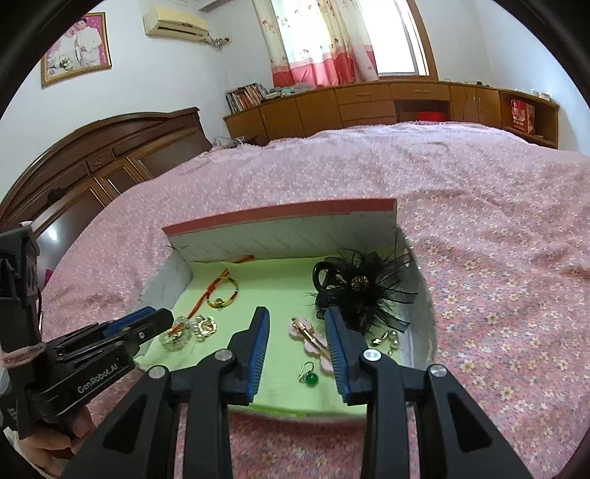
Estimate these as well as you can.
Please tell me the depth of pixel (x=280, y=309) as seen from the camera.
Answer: around 0.219 m
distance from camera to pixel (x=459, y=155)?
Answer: around 0.324 m
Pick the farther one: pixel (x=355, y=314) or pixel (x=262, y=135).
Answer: pixel (x=262, y=135)
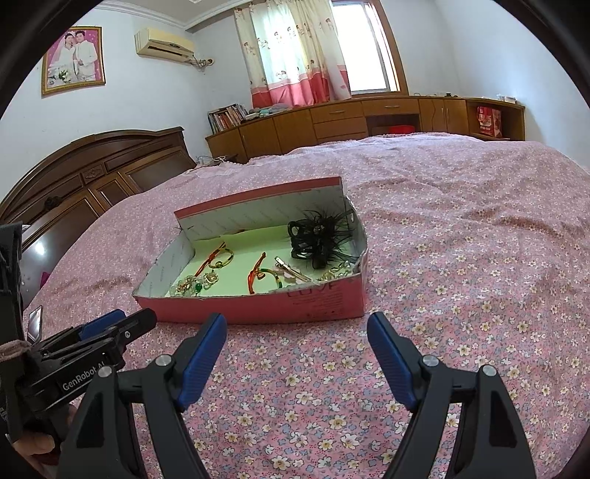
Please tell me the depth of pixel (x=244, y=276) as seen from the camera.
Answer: around 0.287 m
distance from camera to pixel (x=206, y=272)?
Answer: around 0.310 m
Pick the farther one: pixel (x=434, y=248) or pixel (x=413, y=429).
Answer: pixel (x=434, y=248)
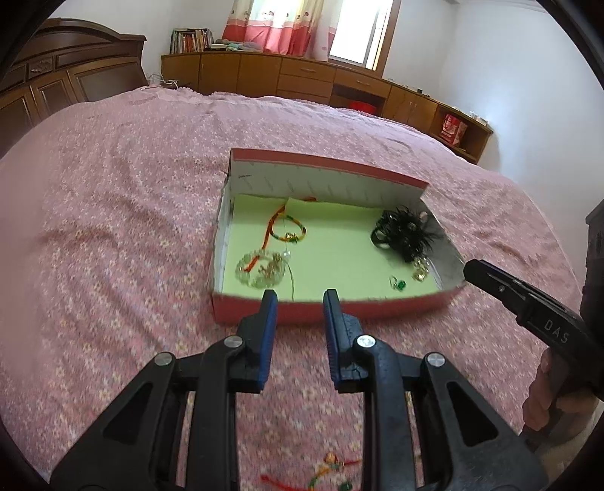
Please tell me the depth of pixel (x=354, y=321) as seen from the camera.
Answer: around 0.092 m
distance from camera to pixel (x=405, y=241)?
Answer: around 0.271 m
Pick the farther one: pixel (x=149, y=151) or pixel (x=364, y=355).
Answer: pixel (x=149, y=151)
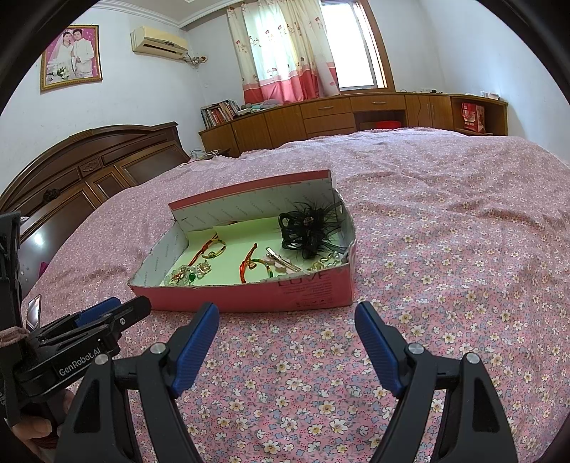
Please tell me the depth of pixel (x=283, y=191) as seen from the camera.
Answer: around 0.300 m
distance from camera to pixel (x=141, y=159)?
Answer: around 1.189 m
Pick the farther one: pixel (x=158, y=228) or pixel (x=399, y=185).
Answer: pixel (x=158, y=228)
